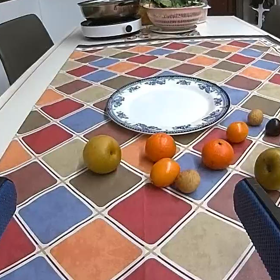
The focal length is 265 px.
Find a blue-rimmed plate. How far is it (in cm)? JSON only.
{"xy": [168, 105], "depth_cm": 46.9}
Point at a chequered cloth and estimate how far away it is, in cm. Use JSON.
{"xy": [145, 247], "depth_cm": 22.6}
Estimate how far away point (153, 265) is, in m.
0.207
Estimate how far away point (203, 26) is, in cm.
109.1
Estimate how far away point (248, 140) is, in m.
0.353
